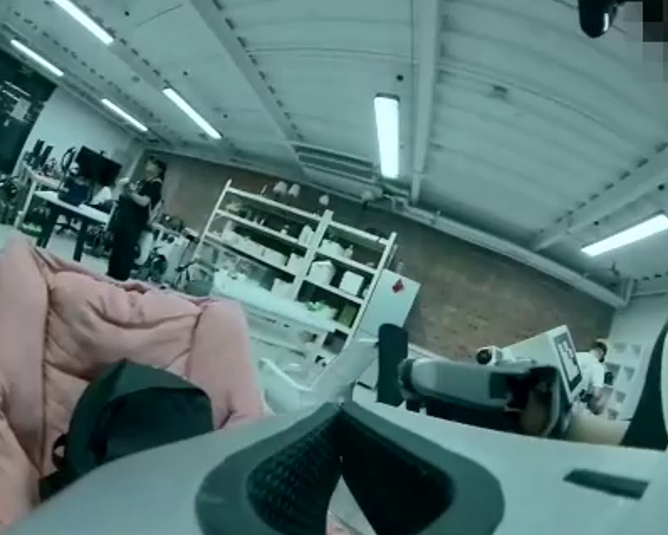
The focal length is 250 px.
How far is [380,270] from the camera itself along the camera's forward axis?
332.7 centimetres

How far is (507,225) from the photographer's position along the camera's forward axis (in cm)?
338.4

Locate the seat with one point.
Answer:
(15, 371)

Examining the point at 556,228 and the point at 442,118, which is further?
the point at 556,228

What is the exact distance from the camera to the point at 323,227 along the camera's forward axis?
368.1 cm

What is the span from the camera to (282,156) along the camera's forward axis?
170.39 inches

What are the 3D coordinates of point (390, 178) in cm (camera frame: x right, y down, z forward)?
(81.7, -130.6, 356.7)

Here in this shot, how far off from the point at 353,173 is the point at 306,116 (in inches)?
41.43

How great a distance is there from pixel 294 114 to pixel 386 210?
1.959 meters

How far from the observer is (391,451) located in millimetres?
68

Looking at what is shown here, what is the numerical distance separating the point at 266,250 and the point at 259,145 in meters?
2.017

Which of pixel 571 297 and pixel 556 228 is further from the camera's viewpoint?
pixel 571 297

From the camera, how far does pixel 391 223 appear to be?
12.999 feet

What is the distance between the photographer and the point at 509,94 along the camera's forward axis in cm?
155.9

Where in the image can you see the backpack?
[131,415]

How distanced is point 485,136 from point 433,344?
2.849 m

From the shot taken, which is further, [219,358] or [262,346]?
[262,346]

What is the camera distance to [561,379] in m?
0.157

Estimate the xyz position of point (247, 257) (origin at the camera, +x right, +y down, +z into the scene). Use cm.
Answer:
(-137.1, -16.7, 391.3)
